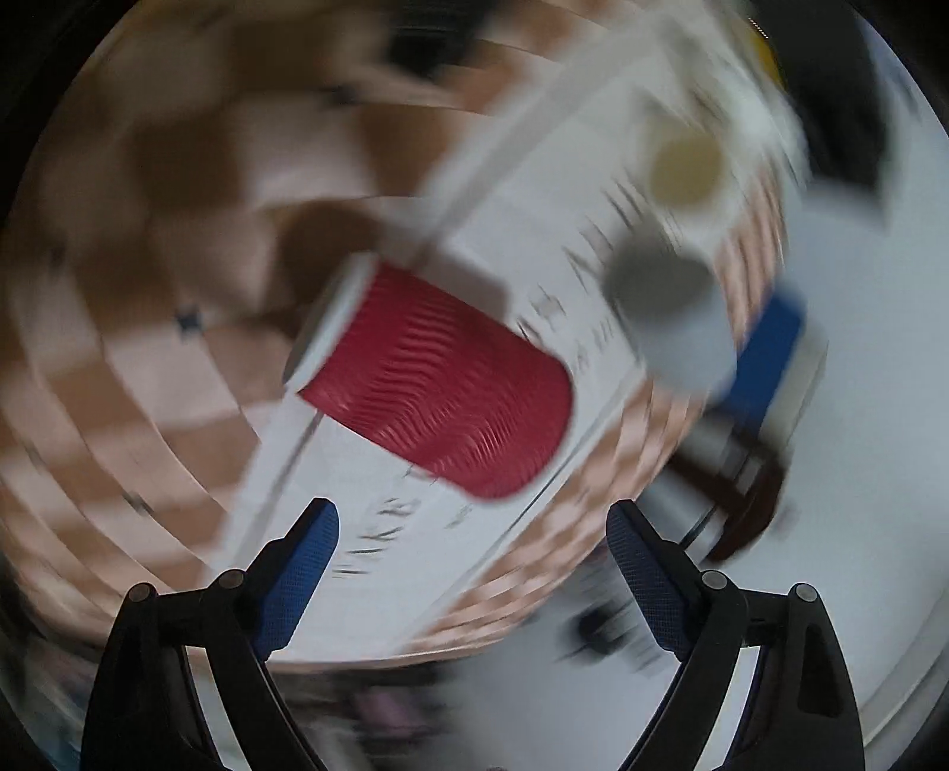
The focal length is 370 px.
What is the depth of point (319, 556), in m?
0.096
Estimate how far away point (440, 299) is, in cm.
10.4
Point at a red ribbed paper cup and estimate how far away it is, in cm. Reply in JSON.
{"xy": [420, 373], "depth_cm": 10.0}
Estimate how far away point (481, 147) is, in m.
0.116
